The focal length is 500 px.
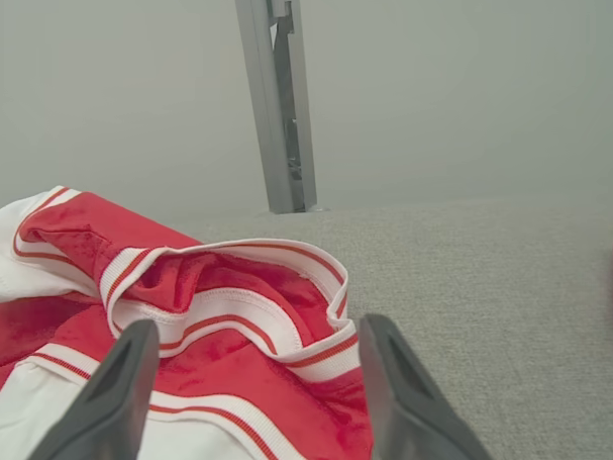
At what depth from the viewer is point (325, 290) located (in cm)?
24.4

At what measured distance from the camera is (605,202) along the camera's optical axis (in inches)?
14.59

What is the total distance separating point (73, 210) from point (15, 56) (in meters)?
0.509

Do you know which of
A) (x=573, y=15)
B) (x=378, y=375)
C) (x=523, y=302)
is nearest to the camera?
(x=378, y=375)

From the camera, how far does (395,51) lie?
621 millimetres

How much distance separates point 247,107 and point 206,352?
48.3 centimetres

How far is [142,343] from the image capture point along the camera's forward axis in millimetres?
91

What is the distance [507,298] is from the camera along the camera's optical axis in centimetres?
26.9

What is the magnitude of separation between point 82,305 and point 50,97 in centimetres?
50.9

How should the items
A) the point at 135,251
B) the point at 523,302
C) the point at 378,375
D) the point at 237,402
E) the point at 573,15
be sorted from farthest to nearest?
the point at 573,15, the point at 523,302, the point at 135,251, the point at 237,402, the point at 378,375

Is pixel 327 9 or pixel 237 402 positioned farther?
pixel 327 9

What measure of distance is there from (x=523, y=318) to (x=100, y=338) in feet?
0.668

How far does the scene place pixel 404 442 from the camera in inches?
3.00

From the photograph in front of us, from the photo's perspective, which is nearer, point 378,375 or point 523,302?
point 378,375

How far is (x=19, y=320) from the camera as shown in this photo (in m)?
0.233

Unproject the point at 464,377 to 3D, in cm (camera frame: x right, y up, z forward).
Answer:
(6.8, -6.4, 21.9)

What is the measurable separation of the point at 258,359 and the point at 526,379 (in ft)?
0.373

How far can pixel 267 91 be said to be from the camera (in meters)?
0.651

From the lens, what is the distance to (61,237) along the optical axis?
22.1 centimetres

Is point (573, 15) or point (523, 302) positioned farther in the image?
point (573, 15)

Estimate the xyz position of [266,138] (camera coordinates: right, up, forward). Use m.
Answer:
(-0.055, 0.120, 0.677)

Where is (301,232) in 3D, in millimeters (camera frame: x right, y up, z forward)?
(-4, -2, 377)

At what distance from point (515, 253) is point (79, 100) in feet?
1.882
